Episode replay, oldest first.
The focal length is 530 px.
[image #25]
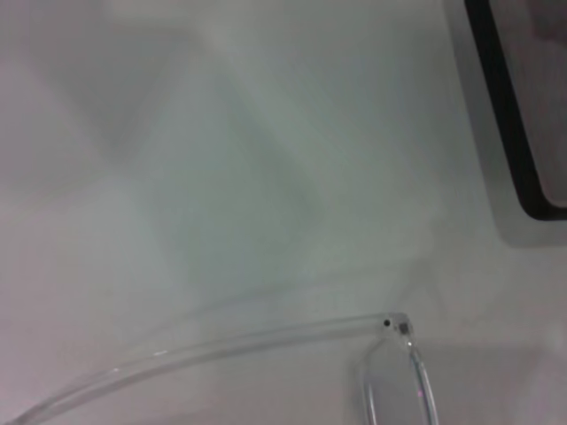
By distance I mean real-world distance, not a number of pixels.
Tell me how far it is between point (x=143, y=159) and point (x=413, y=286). 14.0 cm
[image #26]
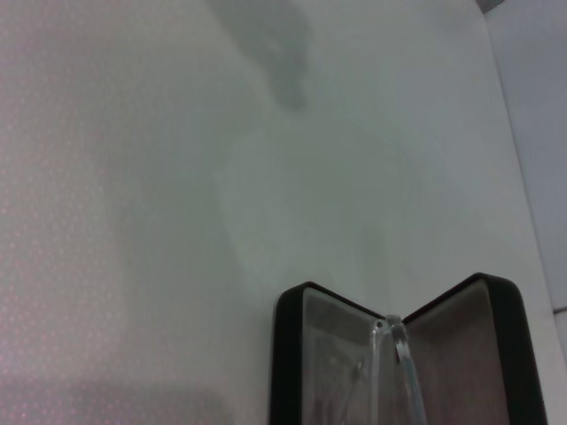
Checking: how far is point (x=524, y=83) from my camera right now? 52.5 cm
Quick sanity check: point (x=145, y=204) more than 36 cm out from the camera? no
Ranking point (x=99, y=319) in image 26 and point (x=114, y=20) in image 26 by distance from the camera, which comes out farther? point (x=114, y=20) in image 26
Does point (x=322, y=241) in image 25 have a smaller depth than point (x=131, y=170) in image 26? no
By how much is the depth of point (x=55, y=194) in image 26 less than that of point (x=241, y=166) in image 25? 7.5 cm
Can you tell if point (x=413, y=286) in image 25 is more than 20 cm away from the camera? yes
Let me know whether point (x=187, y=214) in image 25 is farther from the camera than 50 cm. no
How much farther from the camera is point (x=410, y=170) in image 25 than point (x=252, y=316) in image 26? 6.0 cm
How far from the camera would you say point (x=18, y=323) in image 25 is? 21.8 cm
